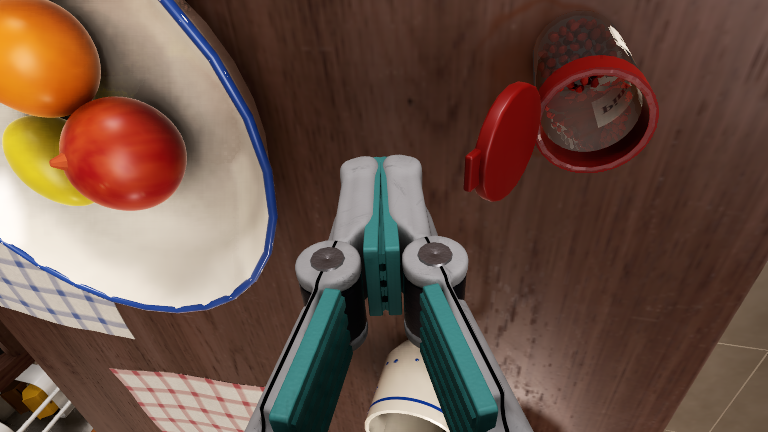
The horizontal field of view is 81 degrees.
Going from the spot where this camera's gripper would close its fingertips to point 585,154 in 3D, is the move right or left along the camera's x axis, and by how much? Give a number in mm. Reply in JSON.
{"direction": "right", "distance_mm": 87}

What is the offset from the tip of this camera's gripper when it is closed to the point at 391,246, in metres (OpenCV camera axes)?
(0.002, 0.008, -0.031)

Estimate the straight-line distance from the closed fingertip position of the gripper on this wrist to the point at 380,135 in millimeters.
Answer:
173

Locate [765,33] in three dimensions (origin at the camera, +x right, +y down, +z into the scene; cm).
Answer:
(18.3, -8.7, 21.6)

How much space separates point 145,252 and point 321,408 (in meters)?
0.37

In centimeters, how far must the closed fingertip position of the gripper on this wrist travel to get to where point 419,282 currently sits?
4.3

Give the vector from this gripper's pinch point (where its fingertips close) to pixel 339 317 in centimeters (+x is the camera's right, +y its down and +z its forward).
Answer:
(-0.9, 2.2, -4.2)

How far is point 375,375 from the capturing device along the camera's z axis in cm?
47.4

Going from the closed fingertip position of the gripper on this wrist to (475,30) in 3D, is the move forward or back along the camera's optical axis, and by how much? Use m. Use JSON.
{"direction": "forward", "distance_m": 0.110}

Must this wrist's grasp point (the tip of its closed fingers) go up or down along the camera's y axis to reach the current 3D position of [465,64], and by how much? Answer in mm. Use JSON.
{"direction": "up", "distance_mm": 86}

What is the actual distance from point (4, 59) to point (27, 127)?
0.279 feet

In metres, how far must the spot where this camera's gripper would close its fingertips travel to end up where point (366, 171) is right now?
0.01

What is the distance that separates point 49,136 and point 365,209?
12.61 inches

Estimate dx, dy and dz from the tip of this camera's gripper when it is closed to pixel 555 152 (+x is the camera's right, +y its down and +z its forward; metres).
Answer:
(0.072, -0.026, 0.053)

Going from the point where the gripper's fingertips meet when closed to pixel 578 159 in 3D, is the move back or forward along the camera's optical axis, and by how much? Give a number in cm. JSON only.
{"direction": "forward", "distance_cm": 5.3}

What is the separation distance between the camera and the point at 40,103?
0.896 ft

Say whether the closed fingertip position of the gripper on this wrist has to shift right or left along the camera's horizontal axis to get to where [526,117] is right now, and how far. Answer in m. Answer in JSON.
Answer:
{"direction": "right", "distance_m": 0.052}

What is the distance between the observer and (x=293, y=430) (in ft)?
0.25

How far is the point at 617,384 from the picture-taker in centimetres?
39.0

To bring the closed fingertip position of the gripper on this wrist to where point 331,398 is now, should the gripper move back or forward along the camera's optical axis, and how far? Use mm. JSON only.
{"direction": "back", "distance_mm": 41}
